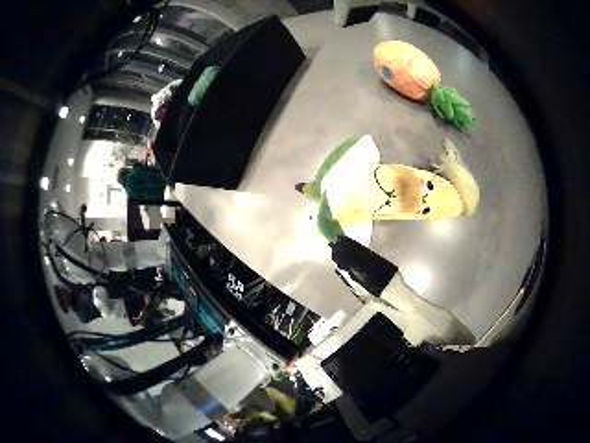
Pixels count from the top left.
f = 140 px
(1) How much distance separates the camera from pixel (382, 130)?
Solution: 6.2 in
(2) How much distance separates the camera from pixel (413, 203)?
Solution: 4.1 in
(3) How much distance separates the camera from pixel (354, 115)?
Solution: 6.8 in
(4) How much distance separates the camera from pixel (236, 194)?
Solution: 11.3 in
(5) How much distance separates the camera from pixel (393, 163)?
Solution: 6.1 in
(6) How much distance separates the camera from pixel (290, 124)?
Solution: 8.8 in
